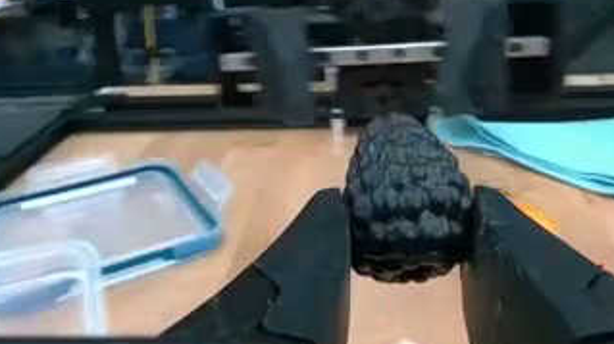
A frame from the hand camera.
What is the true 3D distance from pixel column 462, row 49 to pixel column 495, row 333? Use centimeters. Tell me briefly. Pixel column 462, row 49 and pixel column 495, row 333 sit about 20.9 centimeters from each other.
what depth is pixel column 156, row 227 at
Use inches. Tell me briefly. Relative to the camera, pixel column 156, row 227 sits at a depth of 20.1 inches.
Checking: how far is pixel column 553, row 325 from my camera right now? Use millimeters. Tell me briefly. The range from the camera to pixel column 553, row 325 is 64 millimeters.
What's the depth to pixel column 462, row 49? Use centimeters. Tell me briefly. Pixel column 462, row 49 sits 27.2 centimeters from the camera.
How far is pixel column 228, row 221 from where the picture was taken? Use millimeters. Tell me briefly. Pixel column 228, row 221 has a depth from the camera of 522 millimeters.
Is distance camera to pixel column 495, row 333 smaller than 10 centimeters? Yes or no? yes
